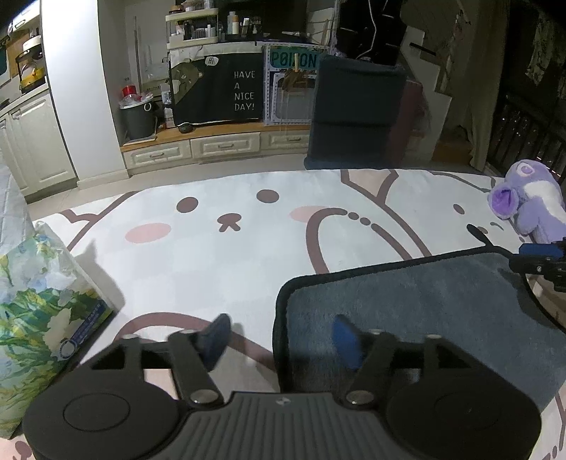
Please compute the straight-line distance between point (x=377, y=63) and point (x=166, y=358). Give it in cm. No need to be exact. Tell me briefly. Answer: Straight-line distance, point (x=377, y=63) to point (x=166, y=358): 198 centimetres.
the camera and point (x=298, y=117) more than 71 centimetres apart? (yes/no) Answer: yes
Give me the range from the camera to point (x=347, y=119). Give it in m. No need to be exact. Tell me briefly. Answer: The camera sees point (x=347, y=119) at a depth of 0.87 metres.
